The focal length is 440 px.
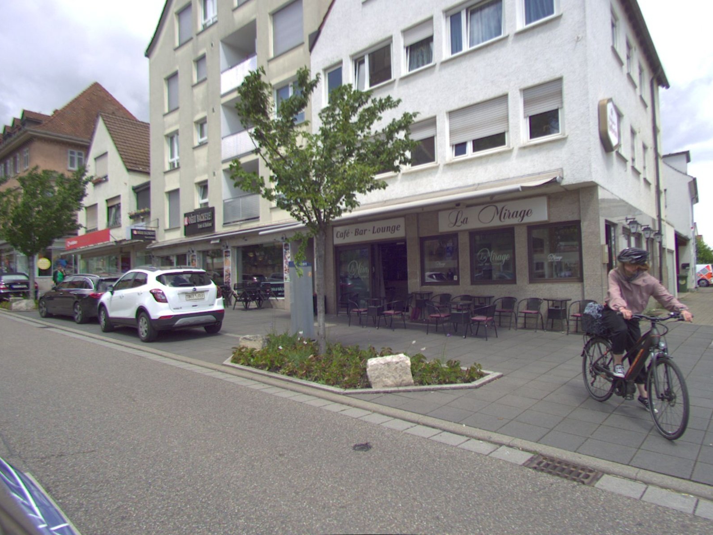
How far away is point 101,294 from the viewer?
11869 millimetres

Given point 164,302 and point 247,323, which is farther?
point 247,323

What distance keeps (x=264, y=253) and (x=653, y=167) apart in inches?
786

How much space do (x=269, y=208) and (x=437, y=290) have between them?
7.67 m

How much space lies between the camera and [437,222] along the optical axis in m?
12.3

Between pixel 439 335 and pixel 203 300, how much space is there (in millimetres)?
5370

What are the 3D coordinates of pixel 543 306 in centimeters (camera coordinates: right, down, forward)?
(440, 89, 1024)

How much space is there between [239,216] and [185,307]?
9.00 metres

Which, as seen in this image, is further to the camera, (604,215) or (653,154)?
(653,154)

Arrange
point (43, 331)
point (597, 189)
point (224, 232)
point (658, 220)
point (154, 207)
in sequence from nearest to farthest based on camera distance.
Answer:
point (597, 189), point (43, 331), point (658, 220), point (224, 232), point (154, 207)

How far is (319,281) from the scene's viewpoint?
724 cm

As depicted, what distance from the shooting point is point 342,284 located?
14.9 metres

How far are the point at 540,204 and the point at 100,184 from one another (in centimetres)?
2641

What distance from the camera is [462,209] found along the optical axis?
1163cm

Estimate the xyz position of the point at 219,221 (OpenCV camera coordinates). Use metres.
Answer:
(-5.72, -1.87, 18.99)

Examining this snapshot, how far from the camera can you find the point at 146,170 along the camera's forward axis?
25.5 metres

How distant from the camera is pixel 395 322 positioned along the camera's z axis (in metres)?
11.5

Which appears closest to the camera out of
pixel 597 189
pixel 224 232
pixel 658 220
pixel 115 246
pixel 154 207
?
pixel 597 189

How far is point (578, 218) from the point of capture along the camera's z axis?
9854 millimetres

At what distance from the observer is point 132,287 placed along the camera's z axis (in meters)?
10.5

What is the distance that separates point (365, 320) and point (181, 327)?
4601 millimetres

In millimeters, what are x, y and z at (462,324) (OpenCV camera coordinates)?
(2514, 1318, 10411)

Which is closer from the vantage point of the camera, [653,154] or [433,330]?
[433,330]
